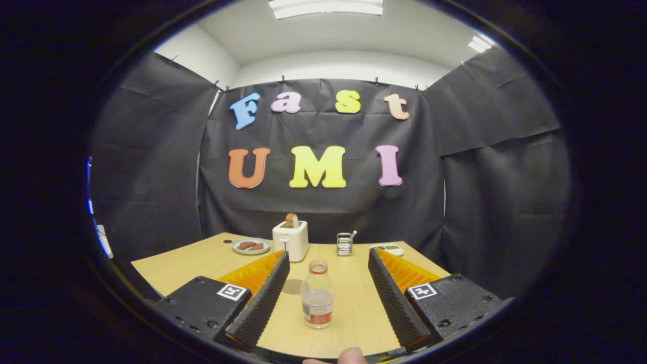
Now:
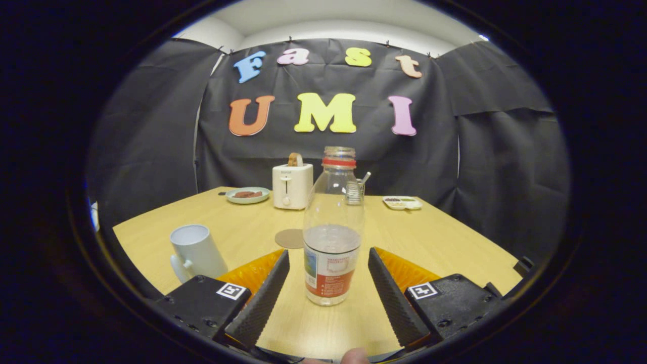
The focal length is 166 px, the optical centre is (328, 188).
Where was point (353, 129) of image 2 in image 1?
[343, 184]
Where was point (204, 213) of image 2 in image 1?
[216, 263]
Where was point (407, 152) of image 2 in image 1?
[395, 200]
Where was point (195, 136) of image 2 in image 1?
[197, 181]
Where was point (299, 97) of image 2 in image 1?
[293, 151]
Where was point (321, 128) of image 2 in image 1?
[314, 184]
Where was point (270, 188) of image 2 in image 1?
[270, 241]
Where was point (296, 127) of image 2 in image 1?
[291, 183]
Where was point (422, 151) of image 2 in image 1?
[408, 197]
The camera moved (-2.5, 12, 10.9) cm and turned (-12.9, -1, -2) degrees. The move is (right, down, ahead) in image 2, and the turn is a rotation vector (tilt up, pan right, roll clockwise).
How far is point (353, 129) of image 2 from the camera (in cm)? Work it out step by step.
Match in image 1: (343, 184)
Lens distortion: too large to triangulate
Estimated depth ≈ 85.9 cm
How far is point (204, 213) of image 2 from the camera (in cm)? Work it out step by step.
Match in image 1: (216, 263)
Lens distortion: too large to triangulate
Estimated depth ≈ 47.6 cm
